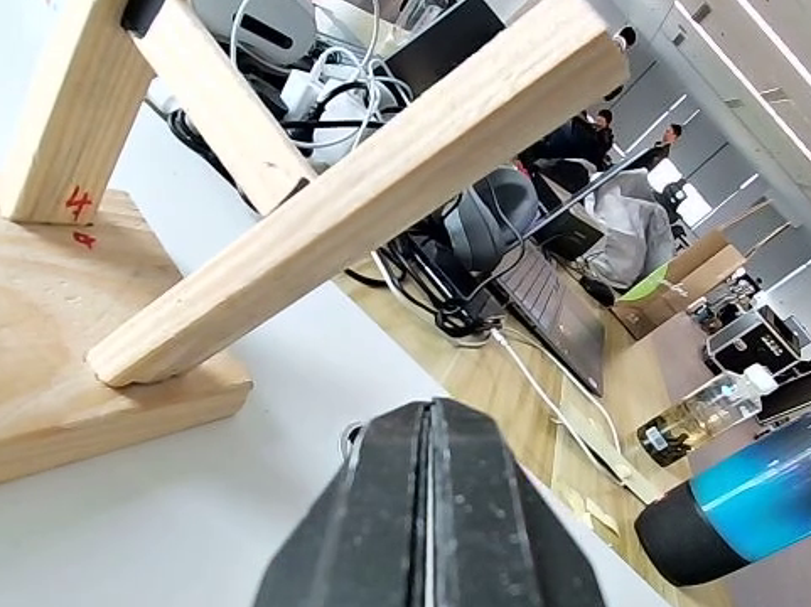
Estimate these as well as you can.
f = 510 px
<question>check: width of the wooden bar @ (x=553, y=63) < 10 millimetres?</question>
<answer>No</answer>
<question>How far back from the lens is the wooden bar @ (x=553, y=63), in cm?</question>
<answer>The depth is 11.4 centimetres.</answer>
